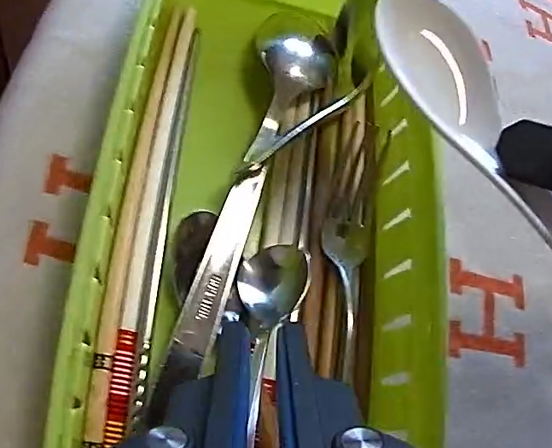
**Question:** What's the z-distance of pixel (466, 37) from the camera?
(1) 15.3 cm
(2) 3.4 cm
(3) 32.3 cm
(4) 7.3 cm
**Answer:** 1

**Question:** What's the 3D distance the green utensil tray at (417, 226) to pixel (37, 19)?
(1) 44.2 cm
(2) 14.8 cm
(3) 76.3 cm
(4) 25.6 cm
**Answer:** 1

**Question:** What's nearer the camera in this picture, the white ceramic spoon at (438, 64) or the metal spoon at (276, 282)?
(1) the metal spoon
(2) the white ceramic spoon
**Answer:** 2

**Question:** whats closer to the camera the fork at (349, 243) or pixel (434, 114)
(1) pixel (434, 114)
(2) the fork at (349, 243)
**Answer:** 1

**Question:** Depth reading at the green utensil tray at (417, 226)?
(1) 18.8 cm
(2) 9.5 cm
(3) 37.2 cm
**Answer:** 1

**Question:** What depth would a depth sensor at the camera report for pixel (278, 282)?
(1) 18.3 cm
(2) 31.5 cm
(3) 93.4 cm
(4) 54.2 cm
**Answer:** 1

**Question:** Depth comparison between pixel (465, 343) and pixel (37, 19): which is farther?
(1) pixel (465, 343)
(2) pixel (37, 19)
**Answer:** 2

**Question:** What's the length of the vector from the white ceramic spoon at (438, 64) to the metal spoon at (276, 282)?
(1) 9.1 cm
(2) 15.3 cm
**Answer:** 1

